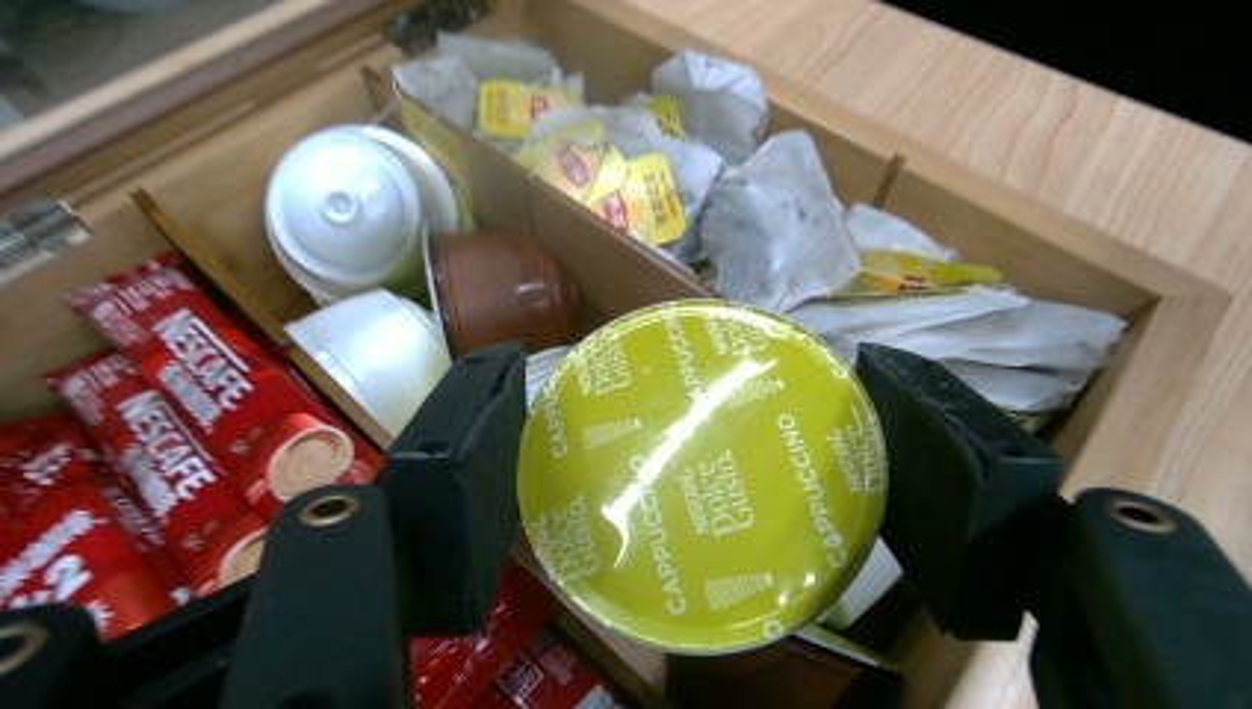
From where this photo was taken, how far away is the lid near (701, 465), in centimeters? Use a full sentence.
From where the picture was taken, the lid near (701, 465) is about 7.7 cm away.
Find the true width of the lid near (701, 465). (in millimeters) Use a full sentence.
To grasp the lid near (701, 465), the gripper must open about 45 mm.
